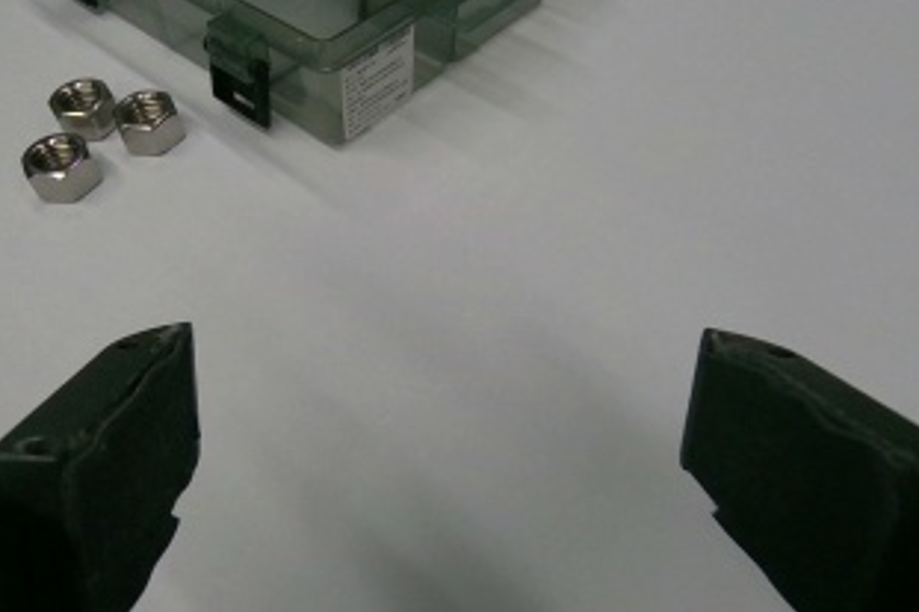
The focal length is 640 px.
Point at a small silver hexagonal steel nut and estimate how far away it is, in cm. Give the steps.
Position in the image: (57, 164)
Edge pixels: (30, 184), (91, 153)
Size in the image = √((91 − 30)² + (184 − 153)²) = 68 px
True size ≈ 2.1 cm
Depth = focal length × true size / size in the image = 640 × 2.1 / 68 = 19.8 cm
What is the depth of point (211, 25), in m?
0.21
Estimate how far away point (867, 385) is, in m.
0.16
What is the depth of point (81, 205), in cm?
21.1
